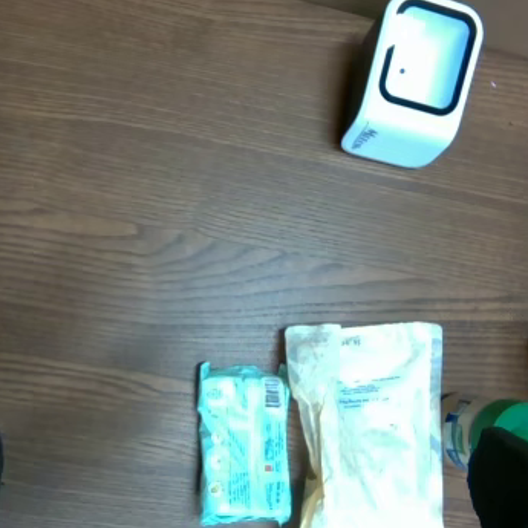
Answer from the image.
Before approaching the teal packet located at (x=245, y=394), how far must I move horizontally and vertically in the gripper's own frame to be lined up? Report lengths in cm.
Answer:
Right: 1.1 cm / down: 19.4 cm
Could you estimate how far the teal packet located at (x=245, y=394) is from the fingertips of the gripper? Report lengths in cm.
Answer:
31.4 cm
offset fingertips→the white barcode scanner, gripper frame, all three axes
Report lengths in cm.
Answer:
Right: 15.9 cm / up: 6.0 cm / forward: 38.5 cm
